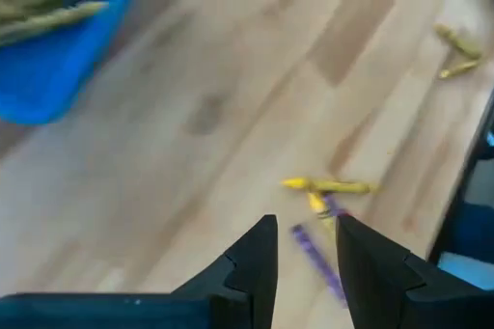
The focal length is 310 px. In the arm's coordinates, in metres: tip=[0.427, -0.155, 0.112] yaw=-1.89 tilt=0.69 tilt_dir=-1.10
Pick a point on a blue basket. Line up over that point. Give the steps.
Blue basket: pixel (29, 75)
Spot straight below the gripper: (209, 222)
Gap right in the picture ≈ -0.103 m
Gap up in the picture ≈ 0.080 m
Picture right, in the arm's axes = (cos(yaw), sin(yaw)) = (cos(-1.89), sin(-1.89)) = (-0.314, -0.949)
Picture up, in the arm's axes = (-sin(yaw), cos(yaw)) = (0.949, -0.314)
Move = gap right · picture right + gap up · picture up = -0.103 · (-0.314, -0.949) + 0.080 · (0.949, -0.314) = (0.108, 0.073) m
Target = tip + move = (0.427, -0.155) + (0.108, 0.073) = (0.535, -0.082) m
Length of the move = √(0.108² + 0.073²) = 0.130 m
Lined up to begin with (within 0.02 m)? 0.130 ≥ 0.02, so no
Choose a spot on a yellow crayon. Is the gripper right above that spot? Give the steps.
Yellow crayon: pixel (299, 183)
Spot straight below the gripper: (209, 222)
Gap right in the picture ≈ 0.069 m
Gap up in the picture ≈ 0.029 m
Picture right, in the arm's axes = (cos(yaw), sin(yaw)) = (cos(-1.89), sin(-1.89)) = (-0.314, -0.949)
Picture up, in the arm's axes = (-sin(yaw), cos(yaw)) = (0.949, -0.314)
Move = gap right · picture right + gap up · picture up = 0.069 · (-0.314, -0.949) + 0.029 · (0.949, -0.314) = (0.006, -0.075) m
Target = tip + move = (0.427, -0.155) + (0.006, -0.075) = (0.433, -0.230) m
Length of the move = √(0.006² + (-0.075)²) = 0.075 m
Lined up (within 0.02 m)? 0.075 ≥ 0.02, so no
